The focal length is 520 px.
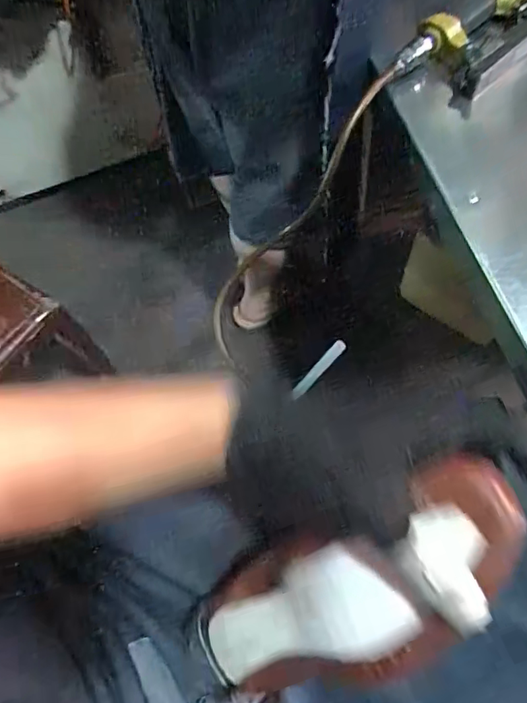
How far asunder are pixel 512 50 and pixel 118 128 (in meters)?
1.029

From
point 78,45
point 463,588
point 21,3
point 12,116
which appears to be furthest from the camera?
point 12,116

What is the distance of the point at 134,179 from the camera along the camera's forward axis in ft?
4.728

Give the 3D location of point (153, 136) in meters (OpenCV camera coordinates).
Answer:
(-0.293, -0.575, 1.385)

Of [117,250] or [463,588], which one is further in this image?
[117,250]

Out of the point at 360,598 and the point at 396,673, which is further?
the point at 396,673

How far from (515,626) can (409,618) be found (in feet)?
0.513

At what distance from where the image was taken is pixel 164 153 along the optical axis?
56.04 inches

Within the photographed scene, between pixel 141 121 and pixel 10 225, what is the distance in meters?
0.456

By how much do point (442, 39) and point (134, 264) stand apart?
1117 millimetres

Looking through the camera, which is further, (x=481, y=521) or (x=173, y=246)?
(x=173, y=246)

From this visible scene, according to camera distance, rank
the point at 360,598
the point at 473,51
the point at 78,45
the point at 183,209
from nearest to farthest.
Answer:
the point at 360,598, the point at 473,51, the point at 78,45, the point at 183,209

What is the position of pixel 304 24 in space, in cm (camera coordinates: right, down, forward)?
(4.3, -34.3, 53.1)

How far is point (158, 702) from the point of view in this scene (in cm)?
36.4

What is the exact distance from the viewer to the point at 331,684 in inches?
14.80

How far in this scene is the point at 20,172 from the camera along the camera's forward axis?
1.353m

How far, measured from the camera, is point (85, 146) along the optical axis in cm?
136.7

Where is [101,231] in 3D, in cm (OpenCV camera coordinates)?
(-46.0, -34.4, 149.9)

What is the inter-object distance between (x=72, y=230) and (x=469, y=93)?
120.1 centimetres

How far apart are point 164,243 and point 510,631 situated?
51.65 inches

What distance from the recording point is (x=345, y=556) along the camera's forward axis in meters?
0.284

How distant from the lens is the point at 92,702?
336 mm

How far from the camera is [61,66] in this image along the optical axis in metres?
1.106
